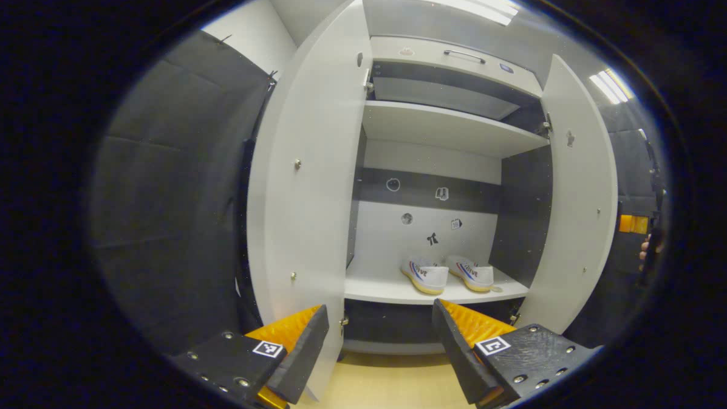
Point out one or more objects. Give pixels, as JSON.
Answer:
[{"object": "pale wooden floor", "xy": [384, 394]}]

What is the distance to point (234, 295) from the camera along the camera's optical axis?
0.812m

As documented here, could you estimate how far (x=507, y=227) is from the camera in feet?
1.747

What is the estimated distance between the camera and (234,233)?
2.912 feet

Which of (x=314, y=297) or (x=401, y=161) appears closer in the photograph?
(x=314, y=297)

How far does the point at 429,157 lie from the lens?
633 mm

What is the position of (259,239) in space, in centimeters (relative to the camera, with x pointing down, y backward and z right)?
(2.4, -10.7, -6.5)

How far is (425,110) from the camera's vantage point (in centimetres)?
39.5

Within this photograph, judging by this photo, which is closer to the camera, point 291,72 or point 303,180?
point 291,72

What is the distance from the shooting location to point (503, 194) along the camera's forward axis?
1.893 feet

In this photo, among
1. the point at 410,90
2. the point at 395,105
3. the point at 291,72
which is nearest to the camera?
the point at 291,72

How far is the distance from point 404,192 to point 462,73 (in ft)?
1.592

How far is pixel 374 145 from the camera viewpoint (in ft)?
2.157

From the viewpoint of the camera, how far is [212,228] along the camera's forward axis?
0.739 m

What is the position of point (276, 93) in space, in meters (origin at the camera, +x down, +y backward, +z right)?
(-0.086, -0.102, -0.060)

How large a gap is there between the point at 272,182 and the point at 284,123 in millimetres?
45

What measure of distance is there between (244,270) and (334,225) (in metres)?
0.984

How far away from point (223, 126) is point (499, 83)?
119.5 centimetres
